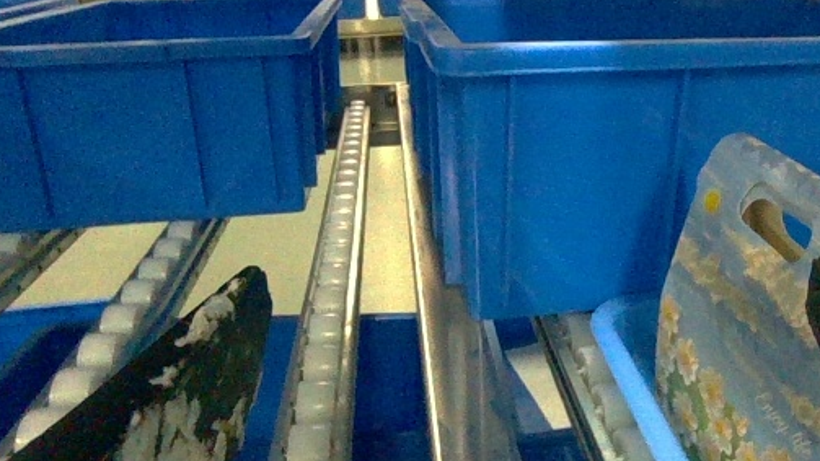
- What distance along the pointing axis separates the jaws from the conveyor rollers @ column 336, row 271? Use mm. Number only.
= 319
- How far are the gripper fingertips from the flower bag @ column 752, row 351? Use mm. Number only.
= 201
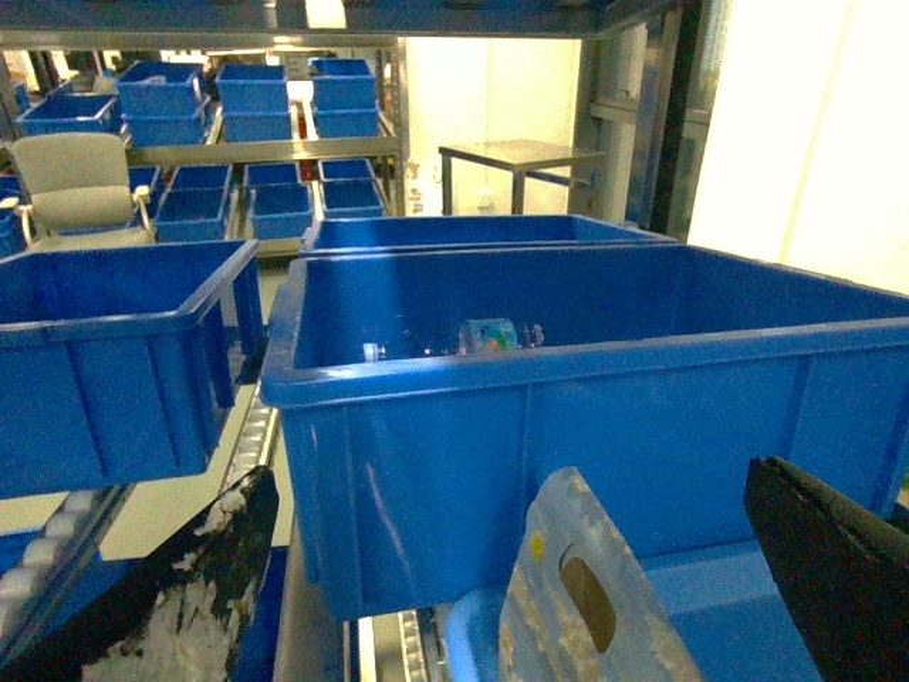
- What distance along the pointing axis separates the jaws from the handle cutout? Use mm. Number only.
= 64
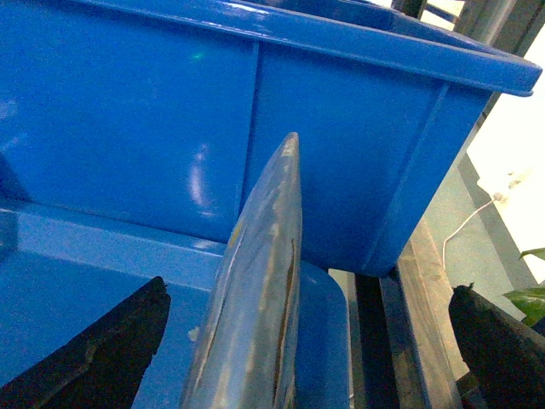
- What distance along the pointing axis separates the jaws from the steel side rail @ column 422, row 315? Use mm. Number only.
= 95
